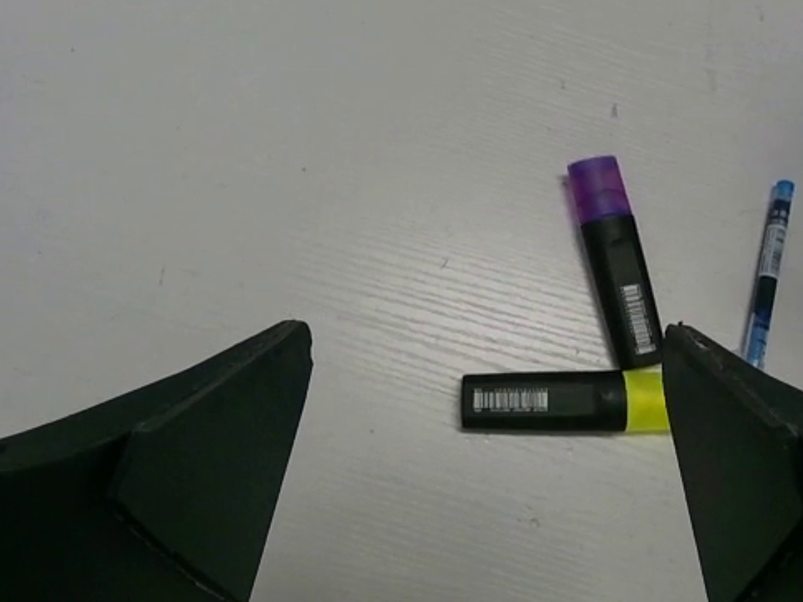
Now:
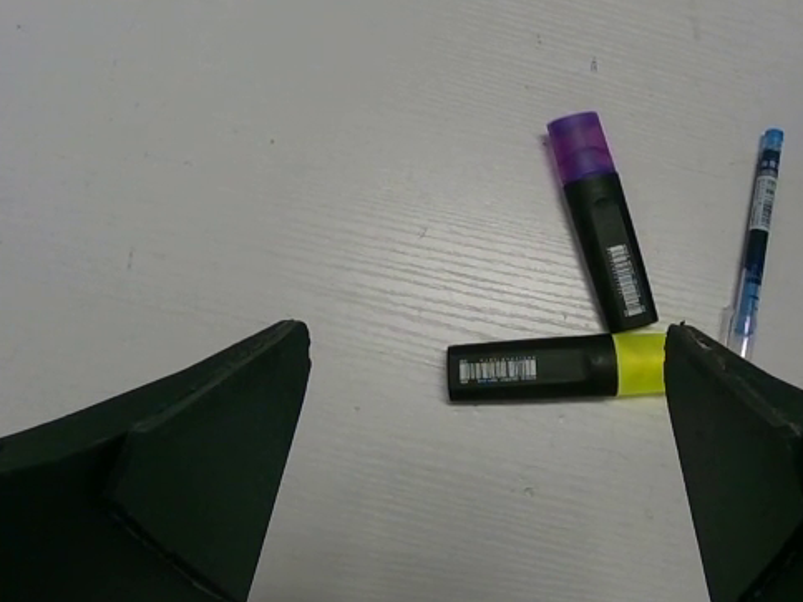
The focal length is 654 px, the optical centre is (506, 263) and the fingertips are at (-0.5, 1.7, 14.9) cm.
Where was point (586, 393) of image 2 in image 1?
[595, 428]
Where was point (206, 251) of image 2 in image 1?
[234, 271]
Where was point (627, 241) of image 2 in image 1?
[641, 281]
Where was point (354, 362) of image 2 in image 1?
[371, 386]
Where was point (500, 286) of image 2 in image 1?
[515, 318]
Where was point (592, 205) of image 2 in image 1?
[608, 245]
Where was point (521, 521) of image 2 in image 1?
[526, 551]
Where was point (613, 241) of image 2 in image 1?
[626, 280]
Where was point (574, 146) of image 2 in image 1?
[593, 188]
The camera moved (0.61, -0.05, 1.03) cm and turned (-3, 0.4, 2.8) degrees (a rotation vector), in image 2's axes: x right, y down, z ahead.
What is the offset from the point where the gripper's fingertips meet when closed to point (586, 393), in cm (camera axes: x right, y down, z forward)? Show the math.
Match in image 1: (595, 428)
Lens distortion: small, but the parallax is too slight for a reliable depth
Depth ≈ 28.0 cm
Right of the camera = (x - centre x) · depth / focal length = (586 - 506) · 28.0 / 654 = 3.4 cm
Down from the camera = (y - centre y) · depth / focal length = (393 - 263) · 28.0 / 654 = 5.6 cm
Offset = (right, down, depth) - fingertips = (3.4, 5.6, 28.0) - (-0.5, 1.7, 14.9) = (3.9, 3.9, 13.1) cm
If I closed now, would that point be between the fingertips? no
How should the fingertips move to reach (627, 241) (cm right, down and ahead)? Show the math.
Match in image 1: (641, 281)
Lens distortion: small
With the camera's turn undone = (641, 281) rotated by (3, -0.4, -2.8) degrees = (636, 240)
Shift in x = 636 - 627 = 9 px, too small to triangulate
Depth ≈ 29.7 cm
Right of the camera = (x - centre x) · depth / focal length = (627 - 506) · 29.7 / 654 = 5.5 cm
Down from the camera = (y - centre y) · depth / focal length = (241 - 263) · 29.7 / 654 = -1.0 cm
Offset = (right, down, depth) - fingertips = (5.5, -1.0, 29.7) - (-0.5, 1.7, 14.9) = (6.0, -2.7, 14.8) cm
If I closed now, would that point be between the fingertips? no
